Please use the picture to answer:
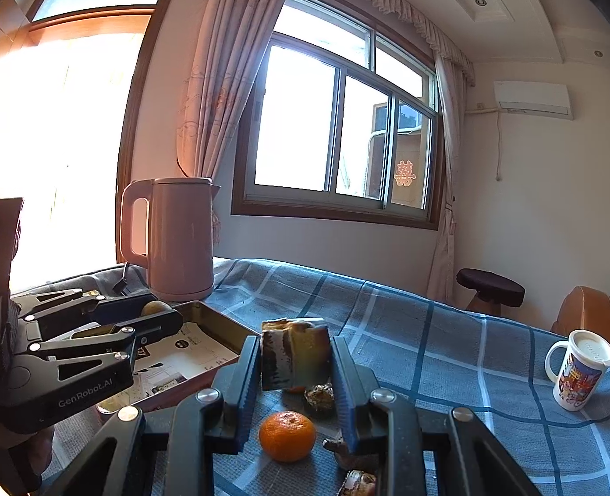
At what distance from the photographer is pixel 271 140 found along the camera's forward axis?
1368 millimetres

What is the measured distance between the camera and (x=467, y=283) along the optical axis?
1.75m

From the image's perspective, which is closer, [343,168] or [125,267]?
[125,267]

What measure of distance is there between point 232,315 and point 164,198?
0.24 metres

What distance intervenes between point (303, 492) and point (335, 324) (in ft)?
0.95

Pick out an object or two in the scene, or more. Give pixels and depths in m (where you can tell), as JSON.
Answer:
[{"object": "lidded printed mug", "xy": [578, 376]}, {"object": "orange", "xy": [288, 436], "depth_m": 0.169}, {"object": "tin", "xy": [224, 321], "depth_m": 0.333}]

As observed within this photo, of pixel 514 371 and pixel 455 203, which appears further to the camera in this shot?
pixel 455 203

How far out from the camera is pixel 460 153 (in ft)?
7.25

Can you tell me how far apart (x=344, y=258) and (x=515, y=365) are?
4.591ft

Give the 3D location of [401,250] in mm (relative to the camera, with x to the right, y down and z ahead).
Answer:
(759, 10, 2024)

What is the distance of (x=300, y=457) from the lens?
167mm

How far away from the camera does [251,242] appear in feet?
4.35

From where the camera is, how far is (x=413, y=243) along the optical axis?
2.09 meters

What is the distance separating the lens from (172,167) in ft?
3.44

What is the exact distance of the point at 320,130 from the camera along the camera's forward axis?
1531mm

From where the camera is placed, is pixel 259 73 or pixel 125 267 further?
pixel 259 73

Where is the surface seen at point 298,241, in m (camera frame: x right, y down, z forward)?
(-0.037, -0.034, 1.478)

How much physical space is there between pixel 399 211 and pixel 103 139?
199.0cm
